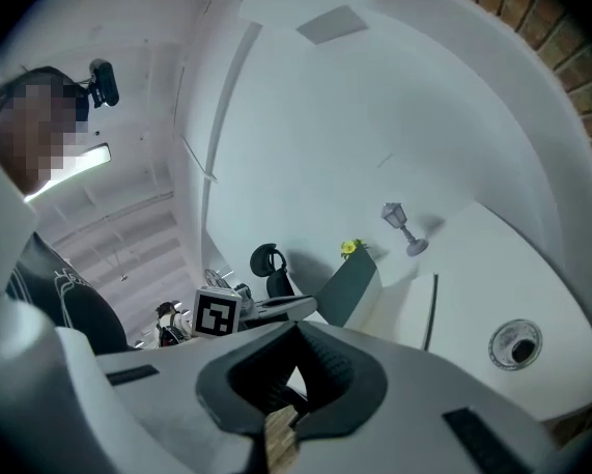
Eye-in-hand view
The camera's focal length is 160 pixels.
**What is the depth value of pixel (194,136)? [centimetres] Tell me briefly.**
120.9 cm, roughly.

**From the camera, how far is pixel (186,275)? [centimetres] Answer in a sentence.**
I'd estimate 455.7 cm.

**What depth does the camera see pixel (400,222) at? [centimetres] Answer in a sentence.**
It's about 41.9 cm away.

**Compute the depth of pixel (359,177) in camera coordinates. [centimetres] Tell me briefly.**
Maybe 57.4 cm.

**How far into the scene is pixel (285,128), counting from the camera? [centimetres] Tell me briefly.**
Roughly 68.3 cm.

**Find the real distance, not the image one, between pixel (192,243) and pixel (359,177). [centimetres] Tell me briefly.**
Straight line: 324.5 cm.

**Does pixel (192,243) lie beyond 600 cm of the camera?**
no

**Based on this photo, what's the distance between pixel (400,222) and pixel (186,275)? [centimetres] Tell me briefly.**
Estimated: 588.9 cm.

